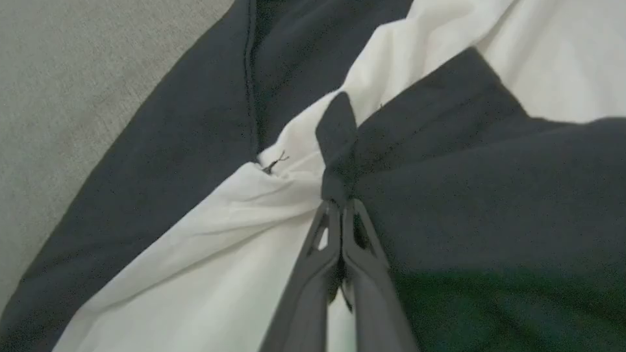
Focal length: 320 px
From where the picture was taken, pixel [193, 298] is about 4.9 in away.
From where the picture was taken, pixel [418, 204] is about 4.5 in away.
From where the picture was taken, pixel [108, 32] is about 8.2 in away.
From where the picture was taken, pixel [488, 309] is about 4.2 in away.
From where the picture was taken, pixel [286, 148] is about 5.1 in away.
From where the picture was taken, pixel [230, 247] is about 5.1 in away.
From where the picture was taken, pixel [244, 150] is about 5.5 in away.
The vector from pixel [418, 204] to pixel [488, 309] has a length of 1.7 in.
